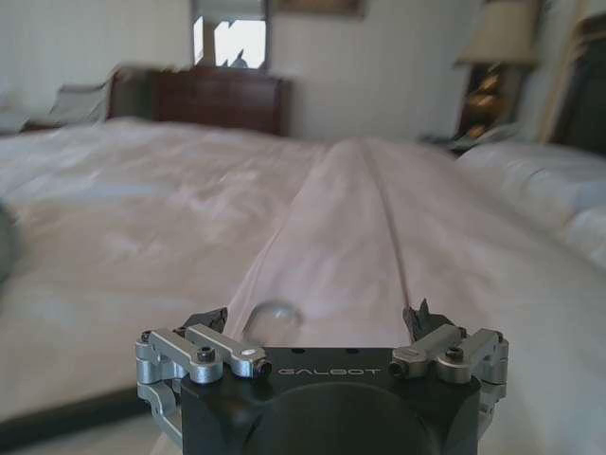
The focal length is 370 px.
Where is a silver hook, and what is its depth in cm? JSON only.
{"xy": [275, 313], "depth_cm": 41.2}
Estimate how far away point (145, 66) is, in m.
3.127
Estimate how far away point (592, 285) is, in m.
0.419
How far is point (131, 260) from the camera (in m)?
0.538
